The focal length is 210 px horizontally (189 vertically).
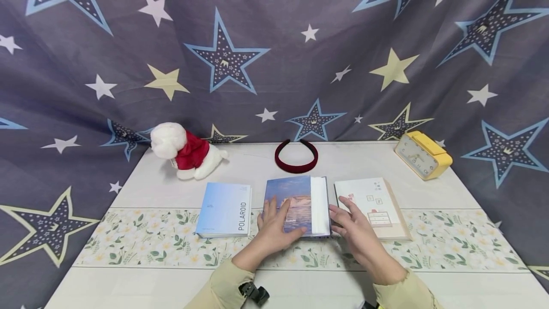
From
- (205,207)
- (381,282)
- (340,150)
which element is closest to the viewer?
(381,282)

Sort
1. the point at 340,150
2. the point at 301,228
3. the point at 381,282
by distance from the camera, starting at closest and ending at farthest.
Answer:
1. the point at 381,282
2. the point at 301,228
3. the point at 340,150

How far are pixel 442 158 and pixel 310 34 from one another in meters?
0.47

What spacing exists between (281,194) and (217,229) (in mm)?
180

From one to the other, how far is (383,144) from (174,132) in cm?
66.3

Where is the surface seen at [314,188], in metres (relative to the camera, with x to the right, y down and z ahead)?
(0.090, 0.098, 0.535)

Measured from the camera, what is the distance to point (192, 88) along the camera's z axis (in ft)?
1.84

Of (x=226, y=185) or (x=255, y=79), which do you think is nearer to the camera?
(x=255, y=79)

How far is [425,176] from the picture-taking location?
603 mm

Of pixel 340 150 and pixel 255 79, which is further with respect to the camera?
pixel 340 150

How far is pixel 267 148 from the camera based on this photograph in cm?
72.8

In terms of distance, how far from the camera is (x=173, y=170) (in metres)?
0.67

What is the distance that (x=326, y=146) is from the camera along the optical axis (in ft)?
2.33

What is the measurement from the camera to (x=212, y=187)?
563mm

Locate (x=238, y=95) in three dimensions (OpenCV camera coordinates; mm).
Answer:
(-109, -174, 547)

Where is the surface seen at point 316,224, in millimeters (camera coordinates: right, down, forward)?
(82, 175, 466)

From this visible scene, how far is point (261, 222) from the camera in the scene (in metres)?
0.50

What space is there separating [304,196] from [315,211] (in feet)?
0.17

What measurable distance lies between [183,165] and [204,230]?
219 millimetres

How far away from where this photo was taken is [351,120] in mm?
664

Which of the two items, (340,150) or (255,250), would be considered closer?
(255,250)

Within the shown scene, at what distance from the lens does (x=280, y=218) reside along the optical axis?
45.5cm

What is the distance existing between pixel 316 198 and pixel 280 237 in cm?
14.8
